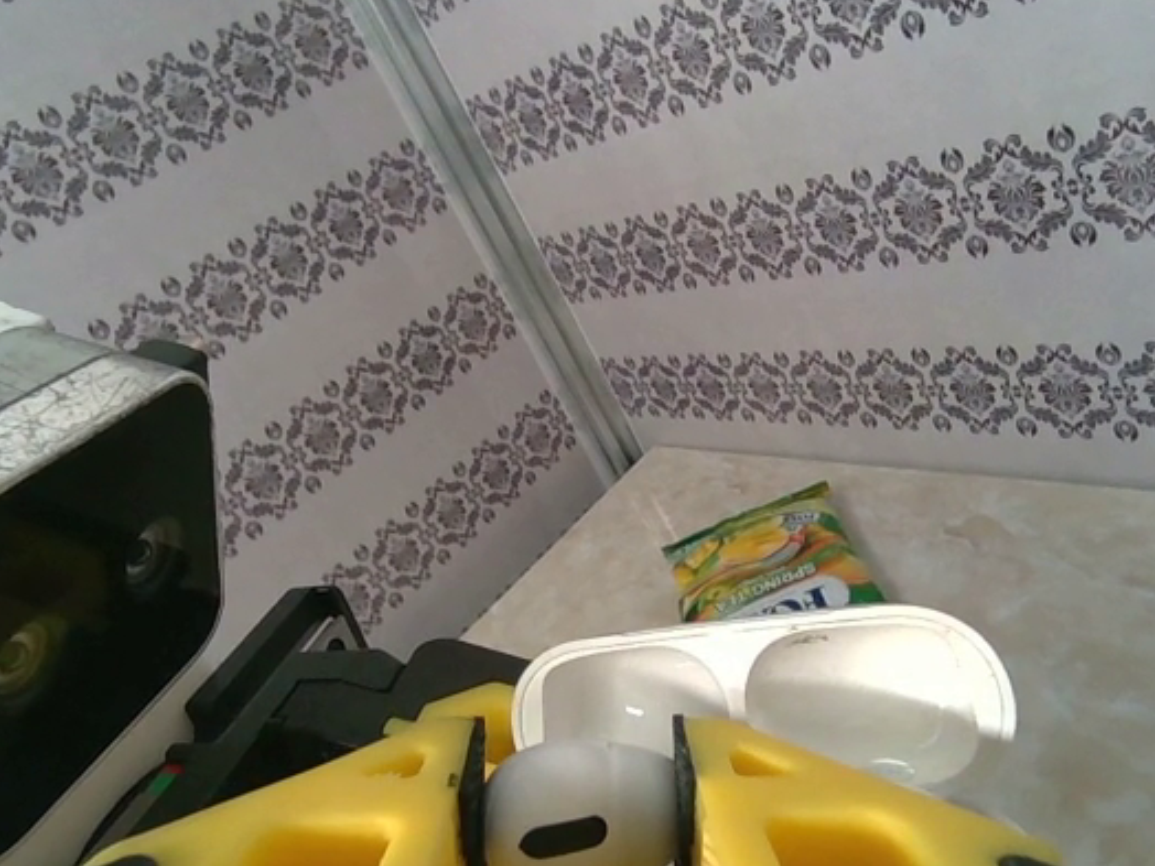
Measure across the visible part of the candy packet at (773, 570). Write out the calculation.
True size ≈ 12.6 cm
Edges: (680, 607), (849, 542)
Size in the image = √((849 − 680)² + (607 − 542)²) = 181 px
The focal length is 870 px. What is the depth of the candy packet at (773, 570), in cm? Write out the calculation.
Distance from the camera = focal length × true size ÷ size in the image = 870 × 12.6 ÷ 181 = 60.6 cm
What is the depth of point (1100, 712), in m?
0.429
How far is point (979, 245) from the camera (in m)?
0.517
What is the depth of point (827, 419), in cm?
69.5
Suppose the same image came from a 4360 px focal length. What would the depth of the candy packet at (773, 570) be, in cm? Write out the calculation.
Distance from the camera = focal length × true size ÷ size in the image = 4360 × 12.6 ÷ 181 = 303.5 cm
